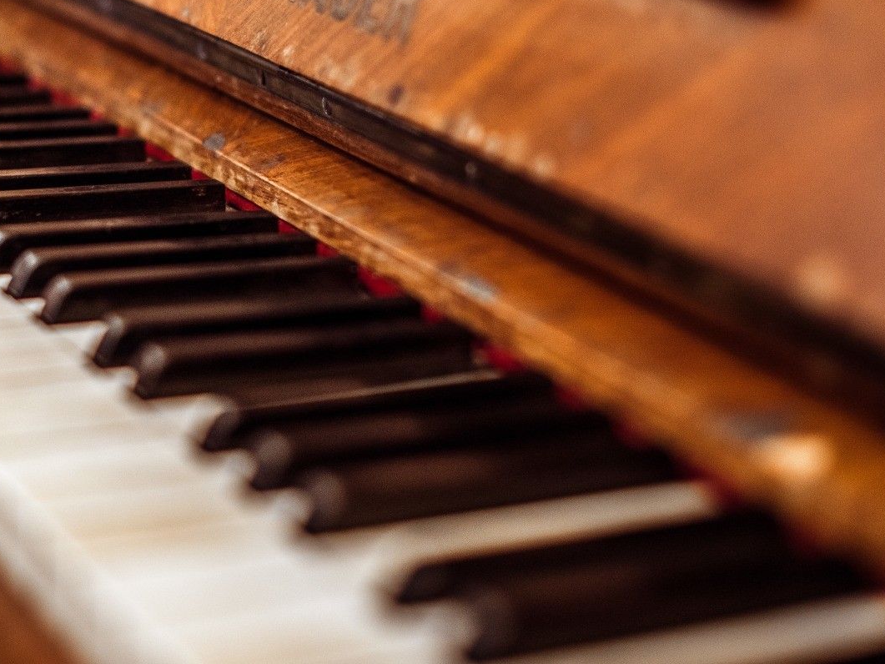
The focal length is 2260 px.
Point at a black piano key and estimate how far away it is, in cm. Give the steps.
Pixel: (639, 602)
Endpoints: (475, 621), (857, 576)
Apparent size = √((857 − 475)² + (621 − 576)²) = 385 px
Physical size ≈ 8.7 cm
Distance from the camera = focal length × physical size / apparent size = 2260 × 8.7 / 385 = 51.1 cm
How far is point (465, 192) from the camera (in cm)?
68.1
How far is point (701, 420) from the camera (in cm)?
56.1
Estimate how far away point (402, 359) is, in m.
0.621
